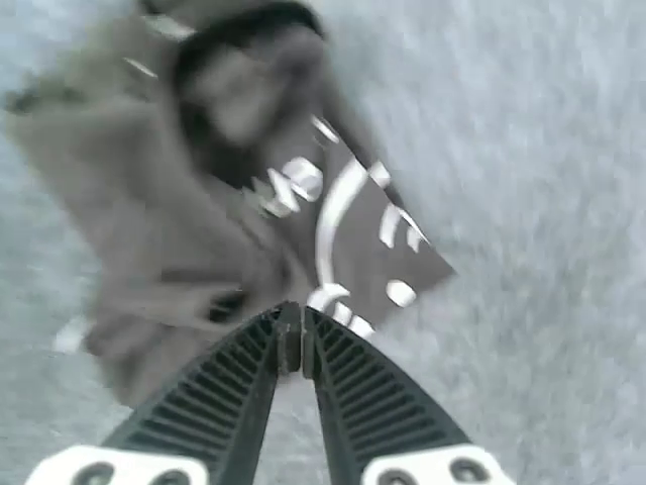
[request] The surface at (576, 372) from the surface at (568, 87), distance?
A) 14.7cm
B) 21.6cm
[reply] A) 14.7cm
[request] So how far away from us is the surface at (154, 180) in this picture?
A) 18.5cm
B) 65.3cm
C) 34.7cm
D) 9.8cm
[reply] A) 18.5cm
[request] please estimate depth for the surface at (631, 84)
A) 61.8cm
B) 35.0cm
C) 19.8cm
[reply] C) 19.8cm
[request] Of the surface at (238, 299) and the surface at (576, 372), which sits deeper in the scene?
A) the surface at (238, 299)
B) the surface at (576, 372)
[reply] B) the surface at (576, 372)
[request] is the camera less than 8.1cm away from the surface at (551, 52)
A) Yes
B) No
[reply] B) No
